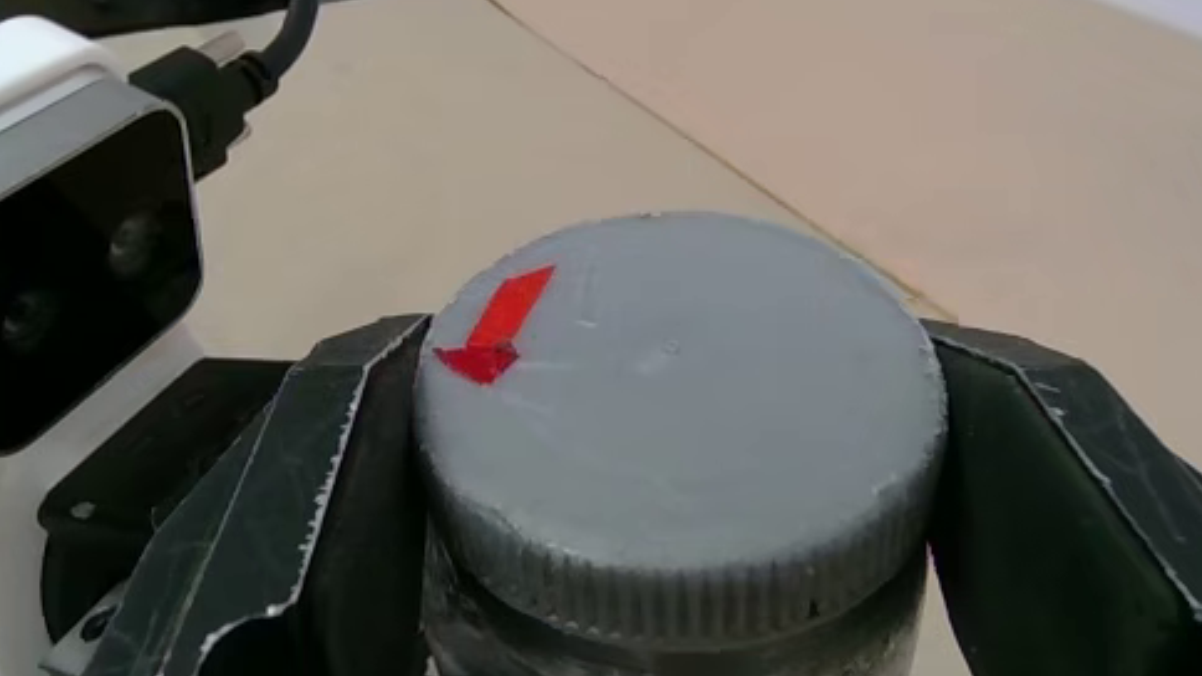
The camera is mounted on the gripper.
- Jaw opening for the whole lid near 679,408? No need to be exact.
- roughly 4 centimetres
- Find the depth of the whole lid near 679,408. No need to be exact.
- roughly 8 centimetres
